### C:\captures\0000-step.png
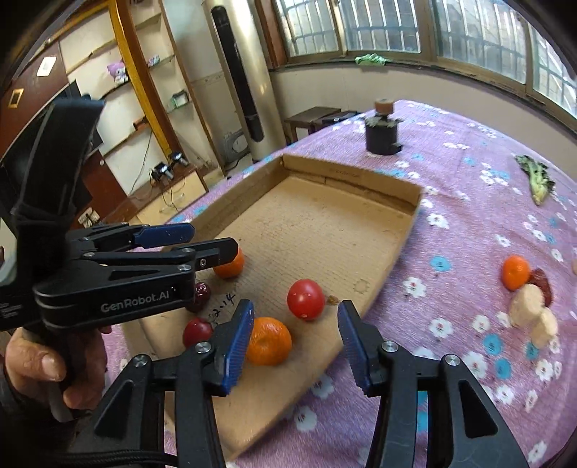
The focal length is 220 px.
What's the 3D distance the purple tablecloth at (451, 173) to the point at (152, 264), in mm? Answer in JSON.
{"value_mm": 375}

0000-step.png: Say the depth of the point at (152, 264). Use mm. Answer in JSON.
{"value_mm": 99}

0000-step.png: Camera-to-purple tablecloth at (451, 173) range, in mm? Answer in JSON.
{"value_mm": 263}

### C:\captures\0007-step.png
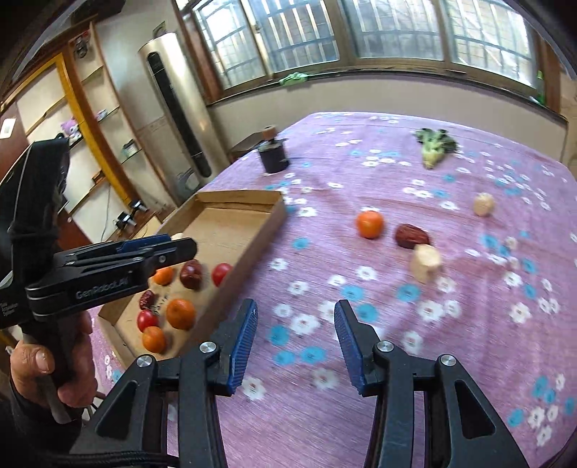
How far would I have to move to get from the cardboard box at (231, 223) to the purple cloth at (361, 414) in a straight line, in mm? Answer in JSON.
{"value_mm": 315}

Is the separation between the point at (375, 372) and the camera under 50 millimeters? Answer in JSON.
{"value": false}

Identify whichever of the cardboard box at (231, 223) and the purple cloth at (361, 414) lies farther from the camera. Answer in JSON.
{"value": "cardboard box"}

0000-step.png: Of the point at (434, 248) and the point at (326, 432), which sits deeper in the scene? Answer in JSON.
{"value": "point at (434, 248)"}

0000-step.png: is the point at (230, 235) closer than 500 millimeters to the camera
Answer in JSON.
{"value": true}

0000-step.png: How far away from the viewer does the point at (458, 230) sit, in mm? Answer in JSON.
{"value_mm": 200}

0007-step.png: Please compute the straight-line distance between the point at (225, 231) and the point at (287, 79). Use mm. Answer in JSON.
{"value_mm": 1360}

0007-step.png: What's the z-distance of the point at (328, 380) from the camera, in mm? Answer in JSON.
{"value_mm": 162}

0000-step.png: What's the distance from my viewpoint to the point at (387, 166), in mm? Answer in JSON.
{"value_mm": 300}

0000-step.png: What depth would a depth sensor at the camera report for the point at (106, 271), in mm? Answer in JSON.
{"value_mm": 71}

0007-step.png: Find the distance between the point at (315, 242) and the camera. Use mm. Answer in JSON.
{"value_mm": 273}

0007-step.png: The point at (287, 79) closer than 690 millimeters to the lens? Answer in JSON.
{"value": false}

